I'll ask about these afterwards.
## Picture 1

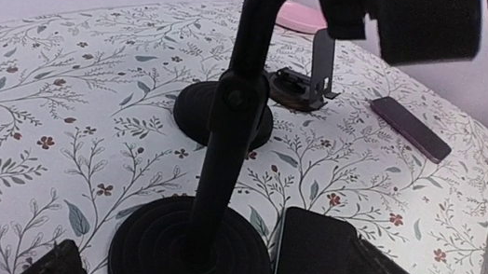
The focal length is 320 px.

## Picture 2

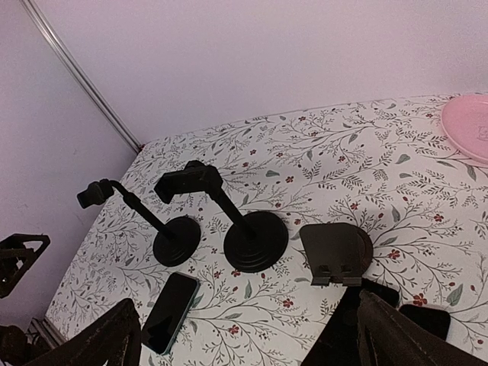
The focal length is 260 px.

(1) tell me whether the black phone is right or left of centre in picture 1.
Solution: right
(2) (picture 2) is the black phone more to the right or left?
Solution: left
